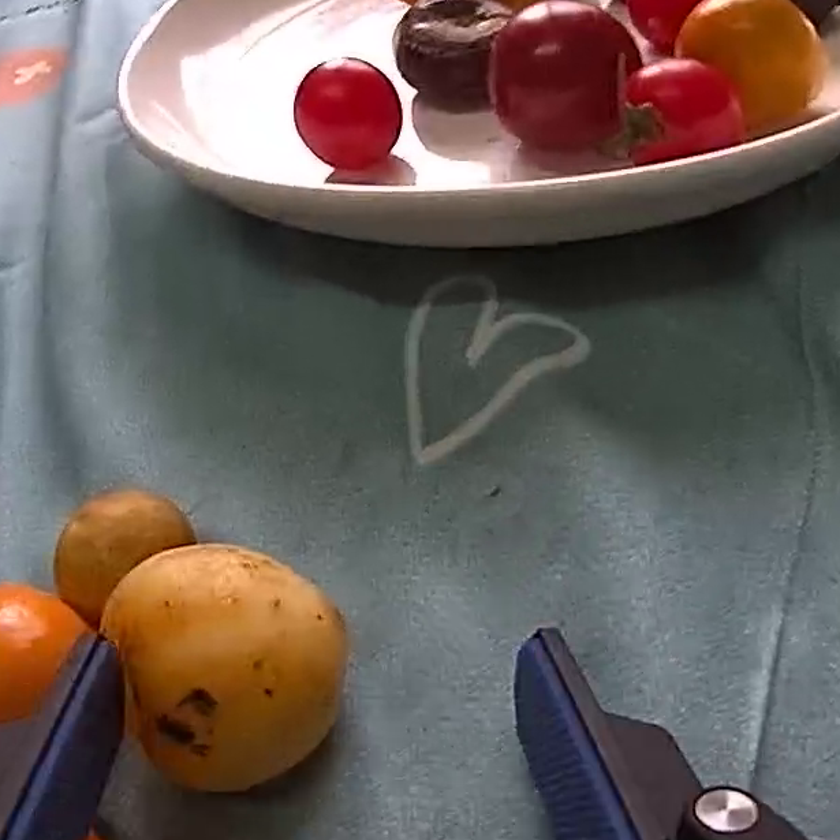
How wide do my fingers need to spread to hold the yellow fruit? Round it.
3 cm

Which is closer to the camera if you compare the white plate and the yellow fruit?
the yellow fruit

